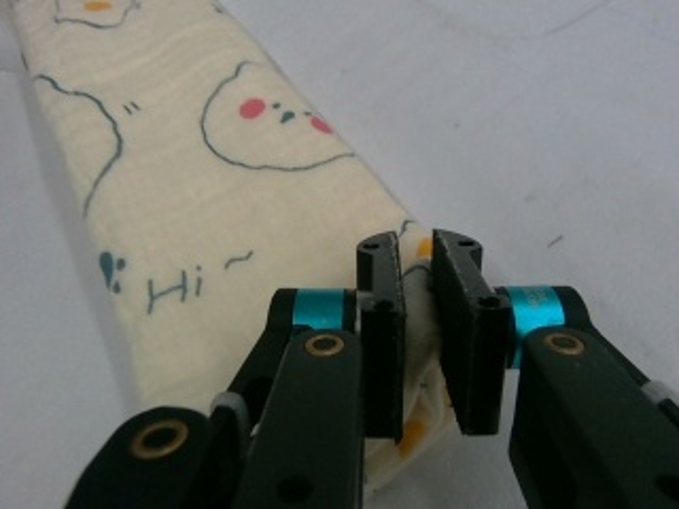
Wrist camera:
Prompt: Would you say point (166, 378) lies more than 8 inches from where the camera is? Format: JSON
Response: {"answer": false}

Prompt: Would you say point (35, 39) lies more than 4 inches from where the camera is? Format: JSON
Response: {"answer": true}

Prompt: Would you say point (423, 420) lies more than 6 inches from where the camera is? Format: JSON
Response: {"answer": false}

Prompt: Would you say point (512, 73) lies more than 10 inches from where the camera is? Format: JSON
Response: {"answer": false}

